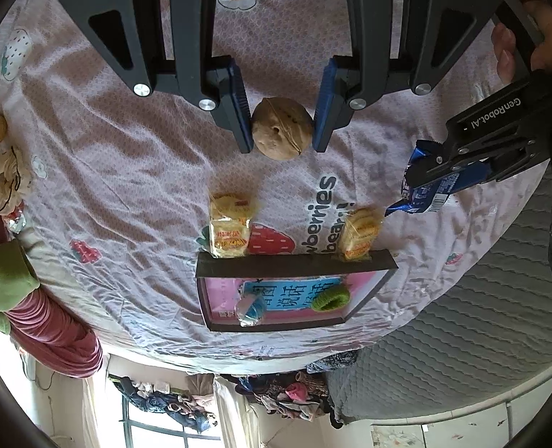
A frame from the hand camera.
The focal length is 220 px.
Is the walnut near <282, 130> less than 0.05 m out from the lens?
no
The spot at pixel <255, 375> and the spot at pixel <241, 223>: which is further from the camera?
the spot at pixel <255, 375>
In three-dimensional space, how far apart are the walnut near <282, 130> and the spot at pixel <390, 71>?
about 0.056 m
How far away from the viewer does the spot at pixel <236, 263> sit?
about 0.273 m
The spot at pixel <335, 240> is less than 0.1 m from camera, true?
no
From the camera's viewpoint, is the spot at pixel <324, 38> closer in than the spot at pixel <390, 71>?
no
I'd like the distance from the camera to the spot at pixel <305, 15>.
about 0.094 m
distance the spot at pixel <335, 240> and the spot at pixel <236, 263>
about 0.133 m
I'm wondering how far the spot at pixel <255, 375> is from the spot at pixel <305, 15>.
about 2.029 m
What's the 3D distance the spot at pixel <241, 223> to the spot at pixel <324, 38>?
about 0.164 m
